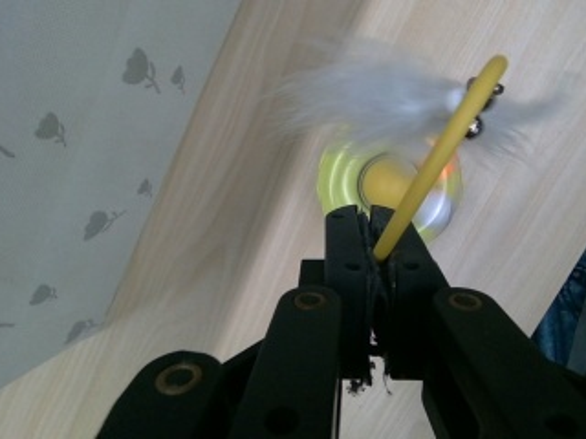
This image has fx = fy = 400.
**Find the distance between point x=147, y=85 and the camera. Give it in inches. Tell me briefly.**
The distance between the lens and point x=147, y=85 is 8.8 in.

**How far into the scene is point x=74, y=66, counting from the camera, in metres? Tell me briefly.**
Along the camera's viewing axis, point x=74, y=66 is 0.170 m out.

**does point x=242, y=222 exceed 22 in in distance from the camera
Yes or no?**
No

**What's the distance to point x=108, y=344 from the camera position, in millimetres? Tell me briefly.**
Point x=108, y=344 appears at a camera distance of 336 mm.

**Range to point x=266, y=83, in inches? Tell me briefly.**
Along the camera's viewing axis, point x=266, y=83 is 11.3 in out.

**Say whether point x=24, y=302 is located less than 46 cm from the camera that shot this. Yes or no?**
Yes

